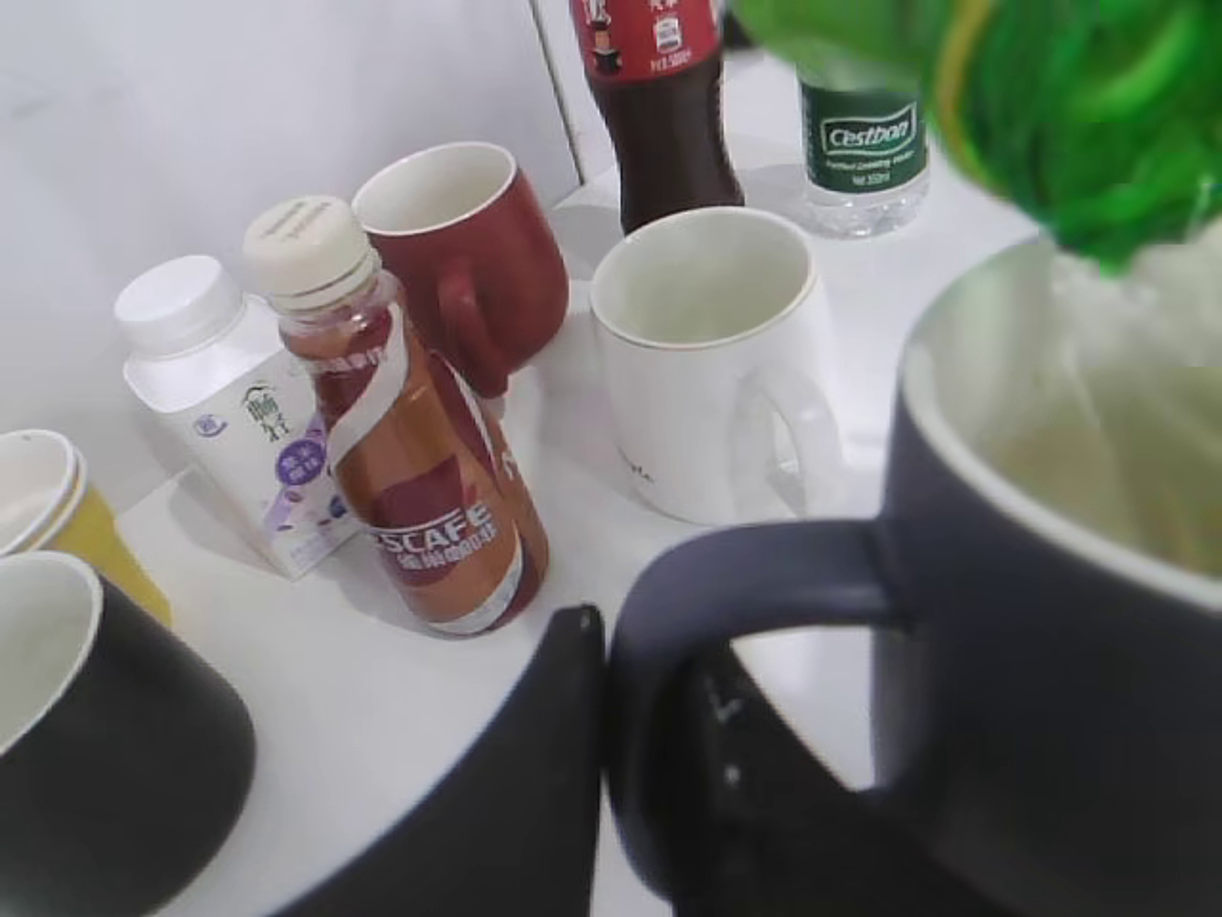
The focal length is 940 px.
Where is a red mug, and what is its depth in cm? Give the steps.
Position in the image: (466, 251)
Opposite edges: (417, 153), (532, 358)
Apparent size = √((532 - 417)² + (358 - 153)²) = 235 px
Actual size ≈ 11.1 cm
Distance = focal length · actual size / apparent size = 940 · 11.1 / 235 = 44.4 cm
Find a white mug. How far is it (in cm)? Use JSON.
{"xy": [715, 363], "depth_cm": 30.3}
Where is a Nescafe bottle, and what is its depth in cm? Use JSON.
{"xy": [413, 461], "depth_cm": 28.6}
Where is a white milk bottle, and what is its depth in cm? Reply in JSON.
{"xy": [218, 394], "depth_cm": 32.8}
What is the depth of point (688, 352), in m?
0.302
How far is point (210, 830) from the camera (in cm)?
29.7
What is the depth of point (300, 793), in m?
0.312
